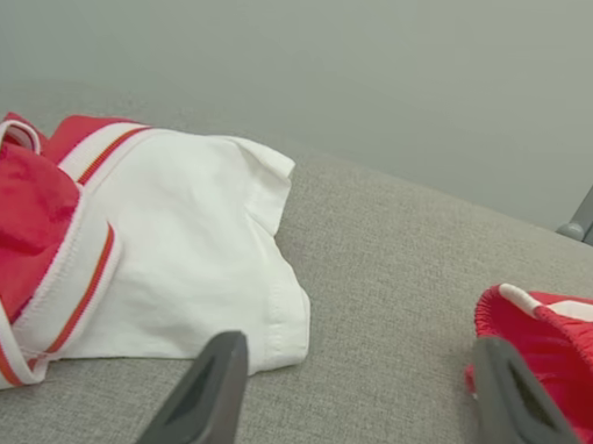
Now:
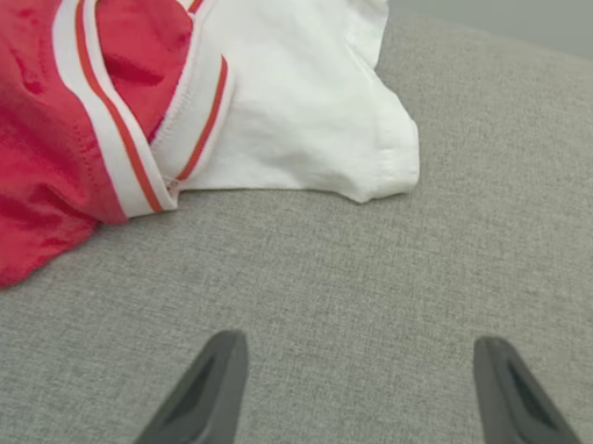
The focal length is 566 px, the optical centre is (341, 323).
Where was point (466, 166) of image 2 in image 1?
[361, 335]
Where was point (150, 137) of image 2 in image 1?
[14, 316]
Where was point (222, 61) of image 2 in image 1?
[109, 230]
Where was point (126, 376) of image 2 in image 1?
out of view
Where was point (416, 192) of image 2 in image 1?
[306, 363]
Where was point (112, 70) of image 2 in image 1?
out of view
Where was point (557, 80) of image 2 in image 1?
[462, 239]
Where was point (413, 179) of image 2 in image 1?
[301, 353]
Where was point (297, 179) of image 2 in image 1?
[180, 349]
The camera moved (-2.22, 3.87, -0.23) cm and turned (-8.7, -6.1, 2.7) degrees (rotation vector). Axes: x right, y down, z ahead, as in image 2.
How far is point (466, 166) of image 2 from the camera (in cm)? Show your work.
In image 1: (361, 335)
Lens distortion: small
Without the rotation = (361, 335) rotated by (8.7, 6.1, -2.7) degrees = (421, 246)
Parallax in y = 246 - 166 = 80 px
Pixels from centre = 246 - 323 = -77 px
Depth = (focal length * move down - pixels from centre * move ahead) / parallax = (566 * 3.87 - (-77) * (-0.23)) / 80 = (2190.42 - 17.71) / 80 = 2172.71 / 80 = 27.2 cm
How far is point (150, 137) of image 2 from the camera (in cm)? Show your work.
In image 1: (14, 316)
Lens distortion: small
Without the rotation = (14, 316) rotated by (8.7, 6.1, -2.7) degrees = (85, 245)
Parallax in y = 245 - 137 = 108 px
Pixels from centre = 245 - 323 = -78 px
Depth = (focal length * move down - pixels from centre * move ahead) / parallax = (566 * 3.87 - (-78) * (-0.23)) / 108 = (2190.42 - 17.94) / 108 = 2172.48 / 108 = 20.1 cm
